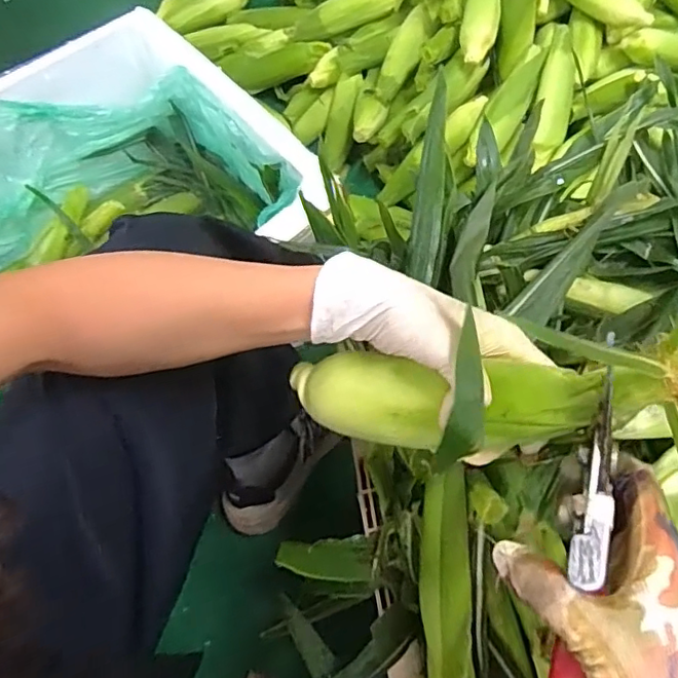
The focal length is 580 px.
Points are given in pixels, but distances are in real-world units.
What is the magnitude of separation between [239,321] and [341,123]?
734 millimetres

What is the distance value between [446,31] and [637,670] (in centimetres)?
89.5

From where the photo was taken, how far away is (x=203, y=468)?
0.532 m

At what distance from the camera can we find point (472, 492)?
43.2 centimetres

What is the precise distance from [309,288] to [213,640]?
1.983ft

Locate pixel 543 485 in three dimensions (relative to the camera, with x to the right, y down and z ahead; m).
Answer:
(0.156, 0.108, 0.436)

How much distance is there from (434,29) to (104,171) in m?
0.572

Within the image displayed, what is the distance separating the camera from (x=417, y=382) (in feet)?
1.131

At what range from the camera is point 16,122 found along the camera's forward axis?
79.5 centimetres

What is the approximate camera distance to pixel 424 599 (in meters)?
0.424

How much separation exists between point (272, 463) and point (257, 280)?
0.434m

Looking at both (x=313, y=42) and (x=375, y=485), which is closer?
(x=375, y=485)

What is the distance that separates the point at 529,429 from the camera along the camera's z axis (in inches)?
12.00

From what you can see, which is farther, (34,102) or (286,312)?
(34,102)

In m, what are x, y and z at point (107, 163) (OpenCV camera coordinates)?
(-0.351, -0.277, 0.923)

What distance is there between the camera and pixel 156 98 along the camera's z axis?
81.1 cm

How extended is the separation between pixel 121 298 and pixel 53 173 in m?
0.646

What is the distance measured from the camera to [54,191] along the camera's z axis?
90.7 centimetres

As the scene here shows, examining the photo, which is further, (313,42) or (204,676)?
(313,42)

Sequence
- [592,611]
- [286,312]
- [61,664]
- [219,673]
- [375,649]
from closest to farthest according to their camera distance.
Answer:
[592,611] → [286,312] → [375,649] → [61,664] → [219,673]

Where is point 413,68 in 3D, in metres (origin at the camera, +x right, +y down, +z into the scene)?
(0.126, -0.453, 0.903)

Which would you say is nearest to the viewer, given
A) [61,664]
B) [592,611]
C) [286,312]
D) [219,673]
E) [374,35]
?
[592,611]

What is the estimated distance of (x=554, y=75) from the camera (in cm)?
82.2
